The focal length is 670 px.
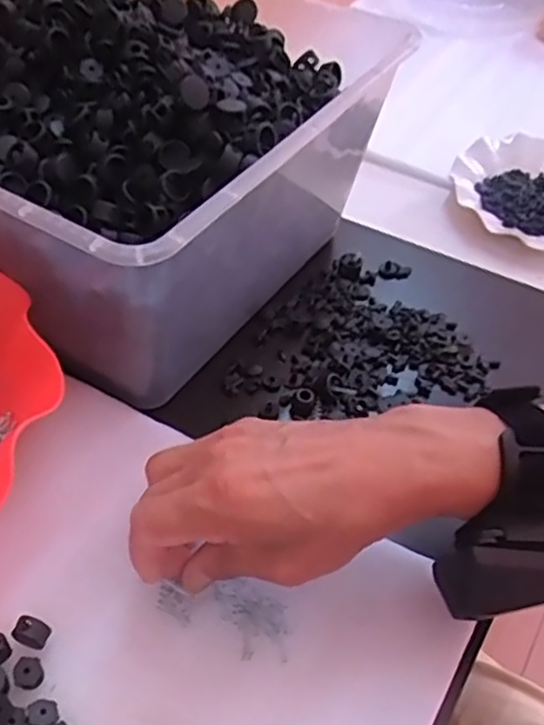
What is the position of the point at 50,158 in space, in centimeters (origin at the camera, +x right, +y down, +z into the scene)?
(-12.2, -11.0, 38.0)

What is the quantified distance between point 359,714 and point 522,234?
58.3 centimetres

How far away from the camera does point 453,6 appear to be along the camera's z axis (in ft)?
3.820

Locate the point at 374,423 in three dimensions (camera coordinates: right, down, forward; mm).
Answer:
(47, 30, 318)

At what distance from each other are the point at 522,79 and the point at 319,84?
29.22 inches

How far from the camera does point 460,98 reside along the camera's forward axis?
1111mm

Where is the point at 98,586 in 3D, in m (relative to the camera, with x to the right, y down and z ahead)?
(-0.089, 0.115, 0.327)

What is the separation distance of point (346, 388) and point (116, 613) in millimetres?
205

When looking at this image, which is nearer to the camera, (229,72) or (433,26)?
(229,72)

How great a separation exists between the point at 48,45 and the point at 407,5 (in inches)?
33.33

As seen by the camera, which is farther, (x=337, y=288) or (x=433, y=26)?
(x=433, y=26)

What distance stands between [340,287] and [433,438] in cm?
22.9

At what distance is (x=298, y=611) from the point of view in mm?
328

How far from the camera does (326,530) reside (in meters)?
0.288

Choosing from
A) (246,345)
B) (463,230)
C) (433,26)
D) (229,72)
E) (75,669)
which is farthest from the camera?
(433,26)

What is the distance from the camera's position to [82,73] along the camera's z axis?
41.8 cm

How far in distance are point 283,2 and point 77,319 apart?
27.8 cm

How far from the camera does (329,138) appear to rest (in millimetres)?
761

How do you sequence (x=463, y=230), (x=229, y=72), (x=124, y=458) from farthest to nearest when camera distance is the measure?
(x=463, y=230) > (x=229, y=72) > (x=124, y=458)

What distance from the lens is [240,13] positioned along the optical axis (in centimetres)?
51.7

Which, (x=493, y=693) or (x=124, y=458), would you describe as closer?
(x=124, y=458)

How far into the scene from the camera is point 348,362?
457 millimetres

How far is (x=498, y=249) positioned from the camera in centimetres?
74.2
